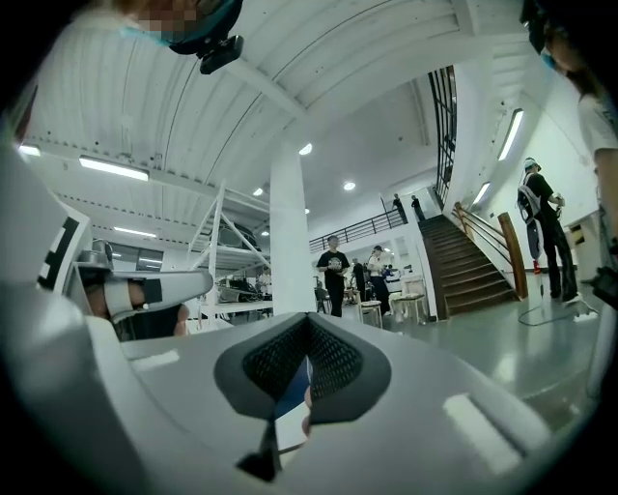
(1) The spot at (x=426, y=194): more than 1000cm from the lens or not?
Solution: No.
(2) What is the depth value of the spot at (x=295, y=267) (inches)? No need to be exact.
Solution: Depth: 43in.
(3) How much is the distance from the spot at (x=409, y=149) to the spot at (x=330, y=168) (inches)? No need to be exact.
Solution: They're about 140in apart.
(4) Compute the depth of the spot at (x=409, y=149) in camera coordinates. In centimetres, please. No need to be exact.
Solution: The spot at (x=409, y=149) sits about 480cm away.
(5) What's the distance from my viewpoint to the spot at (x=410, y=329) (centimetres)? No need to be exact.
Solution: 166cm, roughly.
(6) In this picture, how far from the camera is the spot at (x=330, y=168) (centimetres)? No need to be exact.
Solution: 576cm from the camera.
